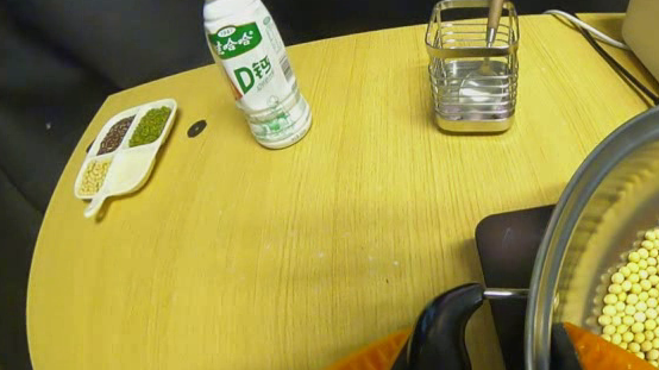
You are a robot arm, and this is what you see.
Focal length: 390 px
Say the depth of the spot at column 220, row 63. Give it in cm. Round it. 32cm.
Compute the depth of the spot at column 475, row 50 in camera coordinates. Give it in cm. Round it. 26cm.
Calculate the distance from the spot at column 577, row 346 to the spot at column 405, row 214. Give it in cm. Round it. 20cm.
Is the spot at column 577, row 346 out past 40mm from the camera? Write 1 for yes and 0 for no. 1
